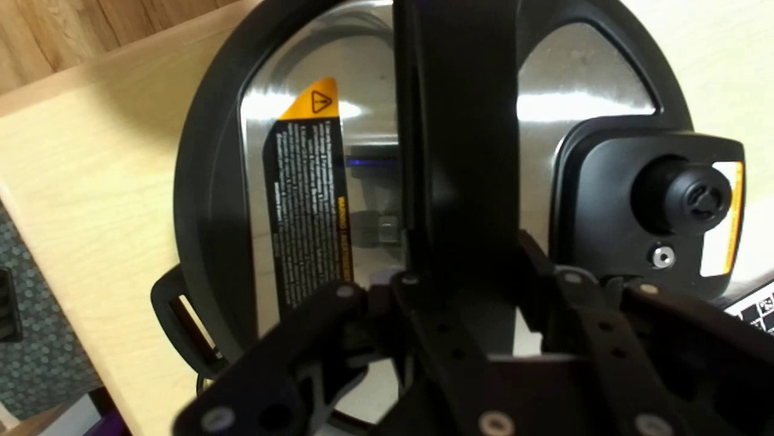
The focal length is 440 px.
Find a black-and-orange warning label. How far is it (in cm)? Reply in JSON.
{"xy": [308, 212], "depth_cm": 18.6}
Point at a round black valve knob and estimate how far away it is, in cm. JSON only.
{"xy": [698, 200], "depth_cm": 16.8}
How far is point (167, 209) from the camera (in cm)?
48.5
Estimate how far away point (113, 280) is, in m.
0.503
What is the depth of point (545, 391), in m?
0.090
